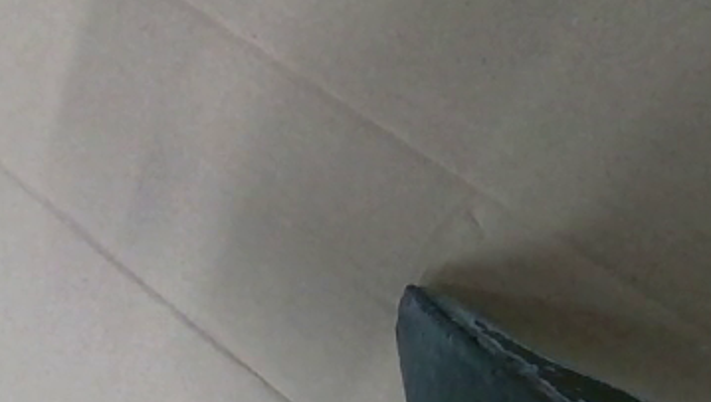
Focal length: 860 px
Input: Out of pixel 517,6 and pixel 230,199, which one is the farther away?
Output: Pixel 230,199.
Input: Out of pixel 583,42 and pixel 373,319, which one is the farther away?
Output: Pixel 373,319.
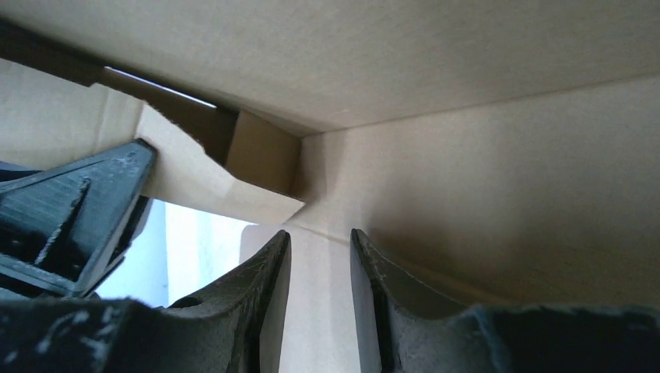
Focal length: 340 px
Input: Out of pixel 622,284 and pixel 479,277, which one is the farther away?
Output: Pixel 479,277.
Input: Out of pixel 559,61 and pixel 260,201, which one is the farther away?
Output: Pixel 260,201.
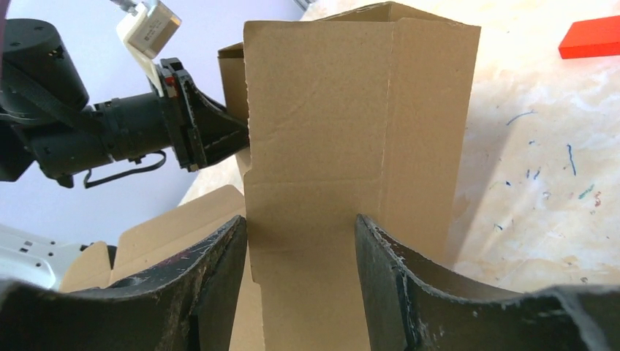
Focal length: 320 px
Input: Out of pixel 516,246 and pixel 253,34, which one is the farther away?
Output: Pixel 516,246.
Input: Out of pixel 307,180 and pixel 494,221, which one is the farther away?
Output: Pixel 494,221.
